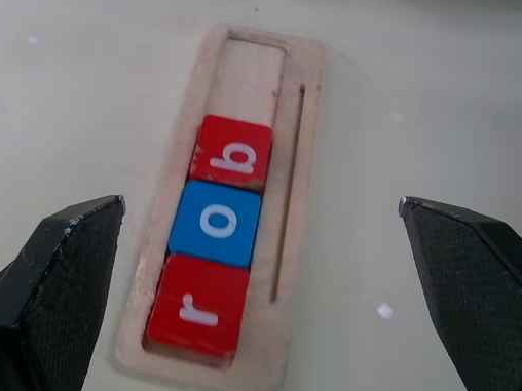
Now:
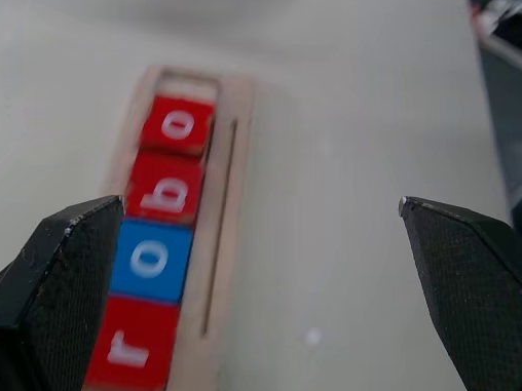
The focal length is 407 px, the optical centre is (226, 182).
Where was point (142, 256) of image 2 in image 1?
[211, 217]
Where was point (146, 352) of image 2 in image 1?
[215, 316]
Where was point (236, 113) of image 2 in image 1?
[304, 81]
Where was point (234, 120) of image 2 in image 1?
[302, 87]
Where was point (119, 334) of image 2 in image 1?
[188, 296]
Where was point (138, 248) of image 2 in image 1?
[206, 210]
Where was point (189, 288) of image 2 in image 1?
[258, 254]
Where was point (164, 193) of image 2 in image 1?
[233, 155]
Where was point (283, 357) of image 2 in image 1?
[353, 330]
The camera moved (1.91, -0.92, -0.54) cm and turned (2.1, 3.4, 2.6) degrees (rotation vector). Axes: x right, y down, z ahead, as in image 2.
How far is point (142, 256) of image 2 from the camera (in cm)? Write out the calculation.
In image 1: (211, 217)
Lens distortion: small
Corrected for the turn = (211, 217) rotated by (-2.1, -3.4, -2.6) degrees = (189, 233)
Shift in x = 189 - 142 = 47 px
Pixels from centre = 189 - 226 = -37 px
Depth = (focal length * move right - pixels from centre * move ahead) / shift = (407 * 1.91 - (-37) * (-0.54)) / 47 = (777.37 - 19.98) / 47 = 757.39 / 47 = 16.1 cm
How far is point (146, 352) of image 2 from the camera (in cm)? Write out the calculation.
In image 1: (215, 316)
Lens distortion: small
Corrected for the turn = (215, 316) rotated by (-2.1, -3.4, -2.6) degrees = (197, 334)
Shift in x = 197 - 146 = 51 px
Pixels from centre = 197 - 226 = -29 px
Depth = (focal length * move right - pixels from centre * move ahead) / shift = (407 * 1.91 - (-29) * (-0.54)) / 51 = (777.37 - 15.66) / 51 = 761.71 / 51 = 14.9 cm
